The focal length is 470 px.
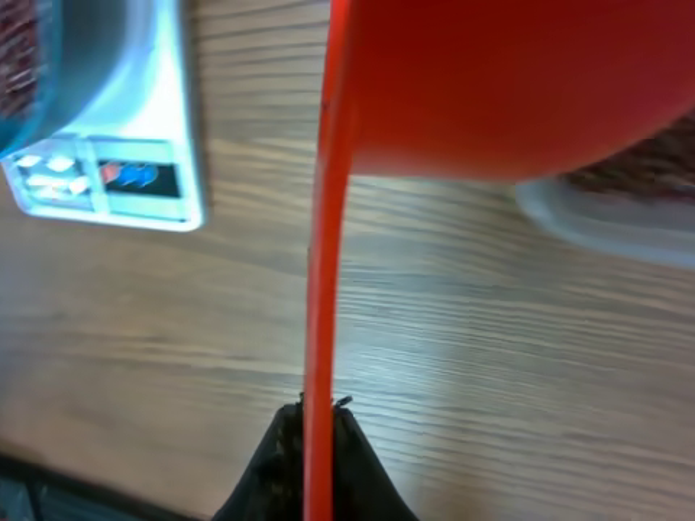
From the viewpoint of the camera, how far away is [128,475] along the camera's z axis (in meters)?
0.455

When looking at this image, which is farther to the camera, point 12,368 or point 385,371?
point 12,368

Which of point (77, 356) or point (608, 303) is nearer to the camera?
point (608, 303)

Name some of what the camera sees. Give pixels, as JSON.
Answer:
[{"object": "red scoop", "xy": [548, 87]}, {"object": "clear plastic tub", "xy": [650, 225]}]

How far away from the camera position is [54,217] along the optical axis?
1.167ft

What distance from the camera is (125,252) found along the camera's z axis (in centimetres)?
34.9

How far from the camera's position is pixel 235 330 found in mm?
348

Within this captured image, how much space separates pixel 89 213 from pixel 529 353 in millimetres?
311

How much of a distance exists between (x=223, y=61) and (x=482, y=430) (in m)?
0.289

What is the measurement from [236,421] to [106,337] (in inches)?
5.22

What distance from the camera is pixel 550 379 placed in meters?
0.294

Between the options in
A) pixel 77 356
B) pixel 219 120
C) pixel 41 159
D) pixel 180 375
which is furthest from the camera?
pixel 77 356

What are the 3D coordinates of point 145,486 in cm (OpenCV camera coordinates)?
(-20.0, 22.4, 45.3)

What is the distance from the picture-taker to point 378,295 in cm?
30.5

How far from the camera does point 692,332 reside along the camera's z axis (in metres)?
0.261

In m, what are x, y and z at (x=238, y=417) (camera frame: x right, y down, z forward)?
(-0.090, 0.129, 0.381)

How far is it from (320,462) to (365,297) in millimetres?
244

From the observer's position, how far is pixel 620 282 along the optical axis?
0.859 ft
